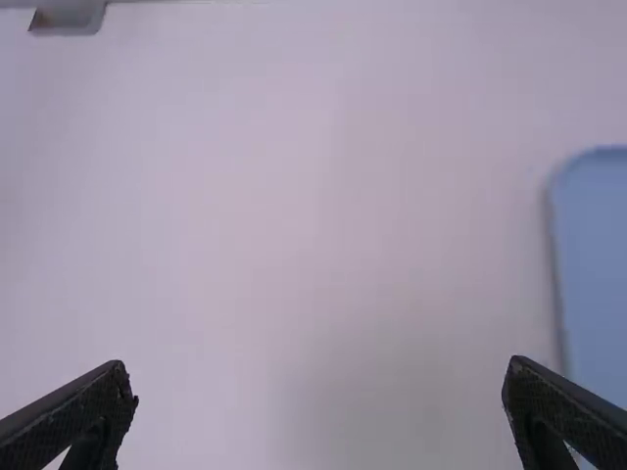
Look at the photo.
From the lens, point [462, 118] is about 249 millimeters away.
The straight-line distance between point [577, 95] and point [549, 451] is 247 millimeters.
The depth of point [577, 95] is 246 millimeters.
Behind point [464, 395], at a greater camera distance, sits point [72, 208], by 62 millimeters.
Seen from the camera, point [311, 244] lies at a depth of 233 millimeters.
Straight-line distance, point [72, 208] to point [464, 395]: 271 millimeters.
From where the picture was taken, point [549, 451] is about 80 millimeters away.
